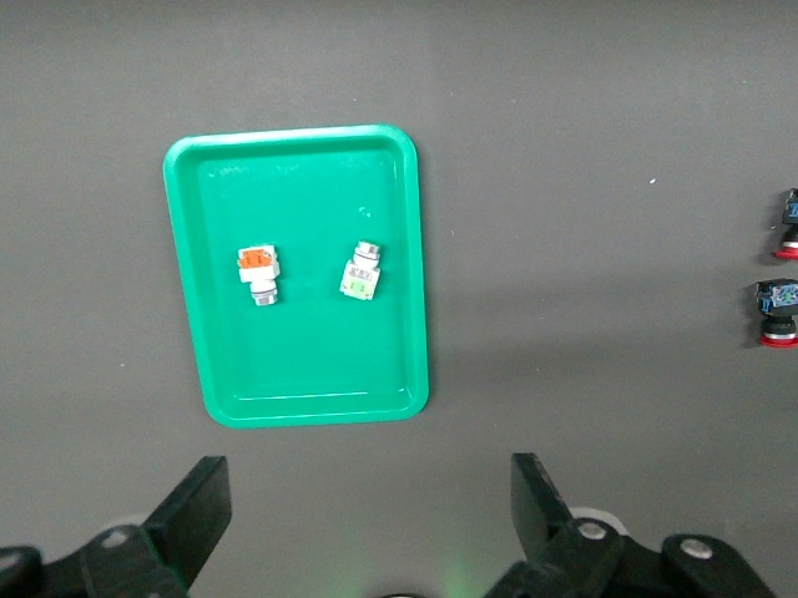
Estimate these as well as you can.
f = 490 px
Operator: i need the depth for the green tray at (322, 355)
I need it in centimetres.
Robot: 58.0 centimetres.
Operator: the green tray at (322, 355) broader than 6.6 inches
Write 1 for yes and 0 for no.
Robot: 1
